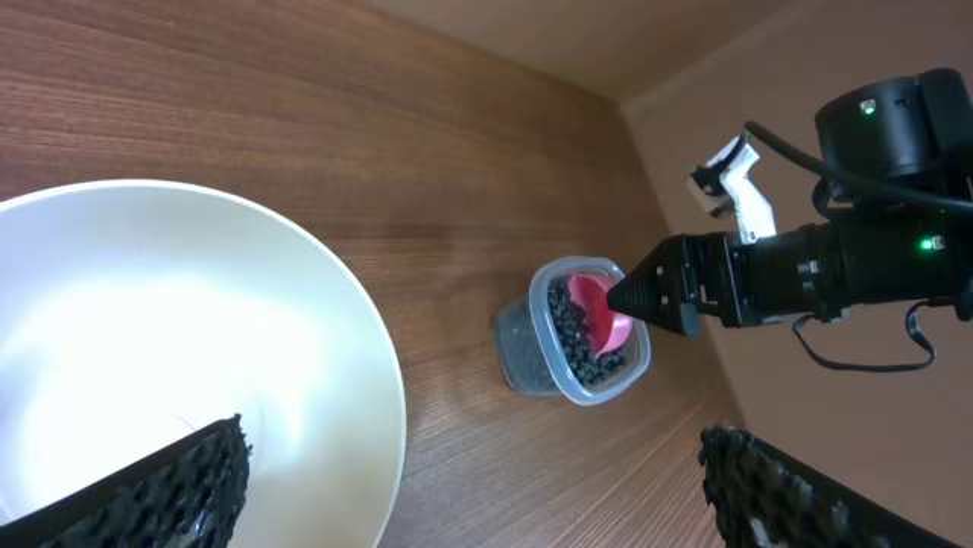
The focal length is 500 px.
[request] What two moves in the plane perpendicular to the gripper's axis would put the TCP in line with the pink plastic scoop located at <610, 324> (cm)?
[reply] Right by 10.6 cm and down by 15.3 cm
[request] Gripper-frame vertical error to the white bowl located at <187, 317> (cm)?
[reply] Down by 5.0 cm
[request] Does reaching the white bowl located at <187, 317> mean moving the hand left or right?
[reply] Left
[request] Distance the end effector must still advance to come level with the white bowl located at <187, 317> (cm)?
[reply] Approximately 13.3 cm
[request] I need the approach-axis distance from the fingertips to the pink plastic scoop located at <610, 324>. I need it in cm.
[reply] Approximately 29.4 cm
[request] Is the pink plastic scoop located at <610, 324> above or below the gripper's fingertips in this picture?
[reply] Above
